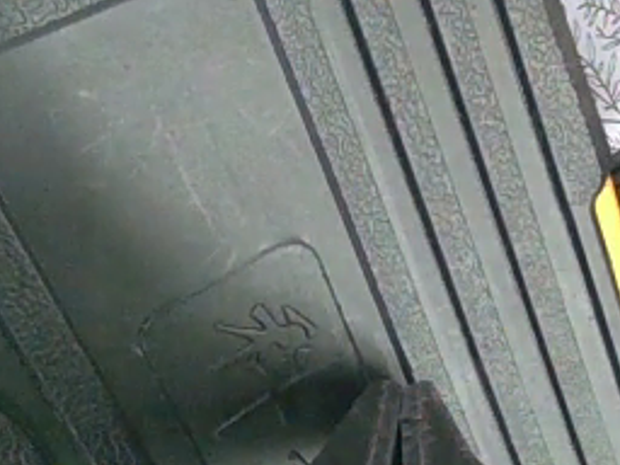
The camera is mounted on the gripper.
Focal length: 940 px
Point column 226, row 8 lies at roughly 127 millimeters from the camera.
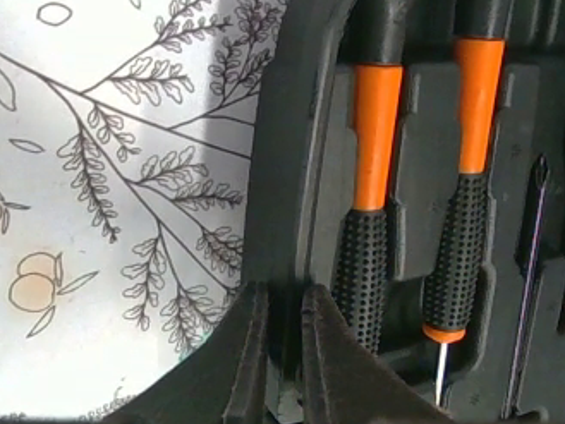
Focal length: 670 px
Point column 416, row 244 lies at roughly 155 millimeters from the camera.
